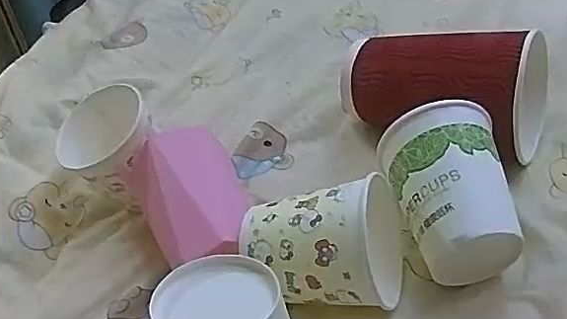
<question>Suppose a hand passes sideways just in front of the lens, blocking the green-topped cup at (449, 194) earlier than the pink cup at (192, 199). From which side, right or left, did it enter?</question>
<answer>right</answer>
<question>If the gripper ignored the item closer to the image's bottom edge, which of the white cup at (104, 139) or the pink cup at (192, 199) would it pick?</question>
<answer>the white cup</answer>
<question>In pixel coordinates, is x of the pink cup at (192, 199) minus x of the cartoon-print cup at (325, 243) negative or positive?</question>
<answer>negative</answer>
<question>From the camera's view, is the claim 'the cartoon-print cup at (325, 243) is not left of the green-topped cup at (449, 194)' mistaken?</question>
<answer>yes</answer>
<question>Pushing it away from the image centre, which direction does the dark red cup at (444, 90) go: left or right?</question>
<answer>right</answer>
